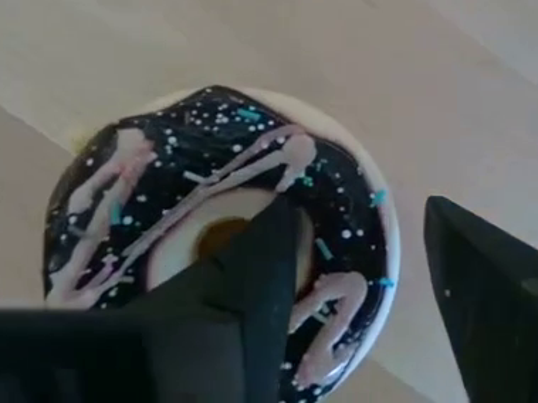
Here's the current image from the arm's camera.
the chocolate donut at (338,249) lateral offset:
left by 0.8 cm
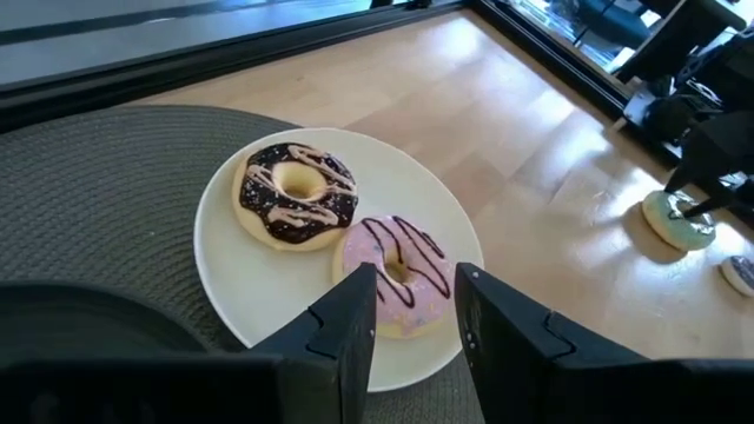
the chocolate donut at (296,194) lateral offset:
left by 6.6 cm
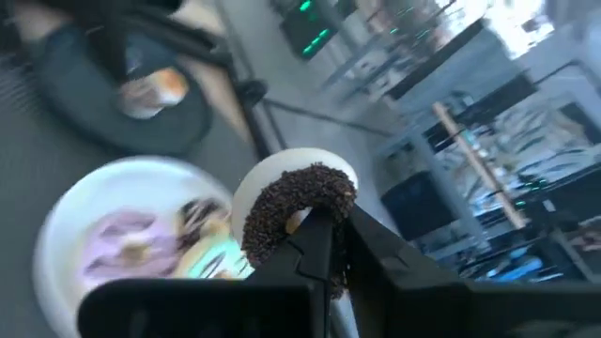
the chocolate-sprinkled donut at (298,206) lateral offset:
left by 1.2 cm
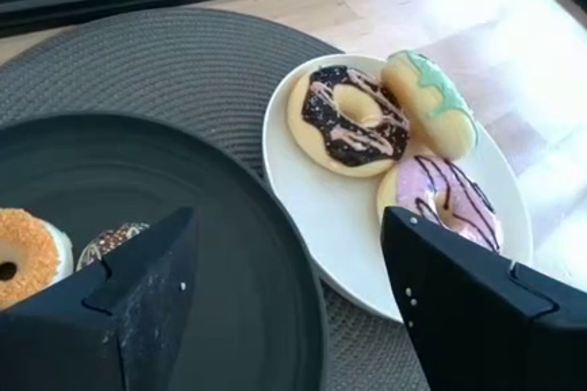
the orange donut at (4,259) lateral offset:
left by 11.0 cm
